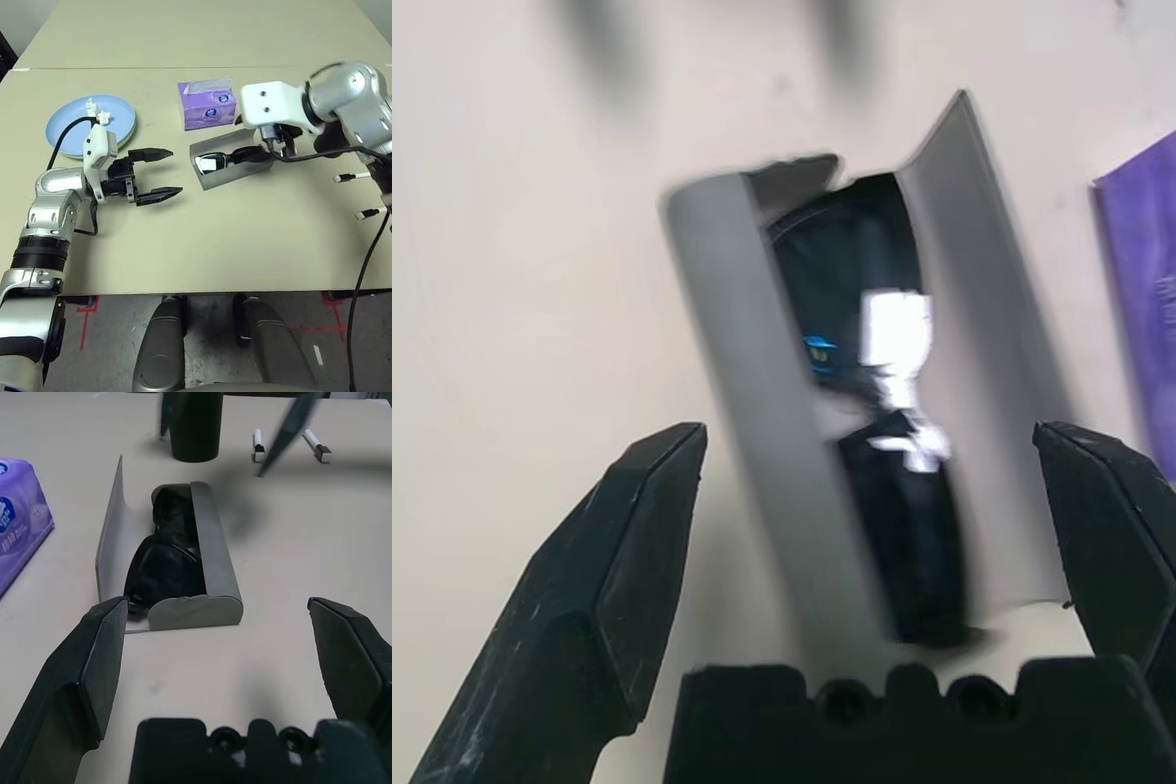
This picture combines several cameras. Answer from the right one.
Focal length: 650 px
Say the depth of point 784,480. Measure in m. 0.176 m
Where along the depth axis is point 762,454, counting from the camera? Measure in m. 0.181 m
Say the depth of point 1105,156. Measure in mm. 254 mm
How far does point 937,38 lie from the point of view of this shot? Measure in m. 0.238 m
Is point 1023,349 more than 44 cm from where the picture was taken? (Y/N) N
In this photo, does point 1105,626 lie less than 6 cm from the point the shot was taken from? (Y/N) N
